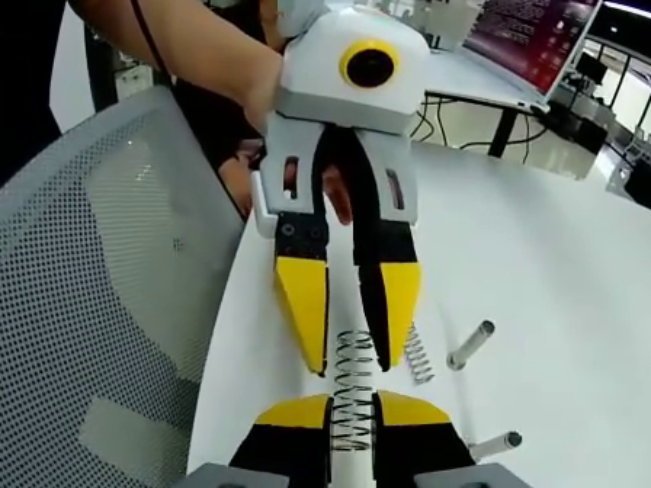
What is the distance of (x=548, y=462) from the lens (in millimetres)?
150

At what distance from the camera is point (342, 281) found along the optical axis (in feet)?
0.928

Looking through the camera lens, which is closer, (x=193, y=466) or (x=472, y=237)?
(x=193, y=466)

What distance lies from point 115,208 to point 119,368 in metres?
0.113

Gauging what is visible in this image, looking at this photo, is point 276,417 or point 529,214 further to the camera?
point 529,214

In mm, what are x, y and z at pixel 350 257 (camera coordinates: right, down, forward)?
(25, 14, 306)

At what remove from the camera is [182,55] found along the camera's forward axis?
0.218m

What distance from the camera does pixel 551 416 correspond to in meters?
0.180

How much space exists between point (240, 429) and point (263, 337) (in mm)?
77

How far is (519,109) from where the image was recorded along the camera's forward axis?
0.362 metres

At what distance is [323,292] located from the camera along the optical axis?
12.7cm

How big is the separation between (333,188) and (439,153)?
39.5 cm

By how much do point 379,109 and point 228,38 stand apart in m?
0.171

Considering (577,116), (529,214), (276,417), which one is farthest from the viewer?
(577,116)

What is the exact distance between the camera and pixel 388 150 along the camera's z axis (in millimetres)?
163

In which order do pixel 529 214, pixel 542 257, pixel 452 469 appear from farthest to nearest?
pixel 529 214 → pixel 542 257 → pixel 452 469

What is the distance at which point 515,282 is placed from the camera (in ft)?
0.966

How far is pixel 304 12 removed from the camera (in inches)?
4.80

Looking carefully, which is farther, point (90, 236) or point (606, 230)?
point (606, 230)

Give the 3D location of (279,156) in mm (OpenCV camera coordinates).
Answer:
(-23, -43, 146)

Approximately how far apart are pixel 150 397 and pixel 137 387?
14 millimetres

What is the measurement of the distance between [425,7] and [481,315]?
575.3 cm

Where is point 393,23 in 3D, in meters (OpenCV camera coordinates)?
(0.029, -0.103, 0.114)
